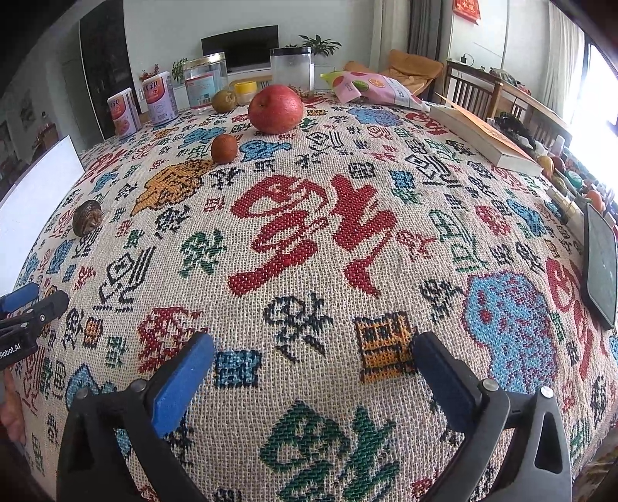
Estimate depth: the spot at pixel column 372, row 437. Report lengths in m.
0.083 m.
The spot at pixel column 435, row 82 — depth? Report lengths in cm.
Close to 152.5 cm.
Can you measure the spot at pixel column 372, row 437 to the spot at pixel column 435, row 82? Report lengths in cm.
~257.7 cm
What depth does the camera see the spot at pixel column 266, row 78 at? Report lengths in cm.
That's 185.6 cm.
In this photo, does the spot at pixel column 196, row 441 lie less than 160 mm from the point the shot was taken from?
yes
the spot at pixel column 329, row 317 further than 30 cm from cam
no
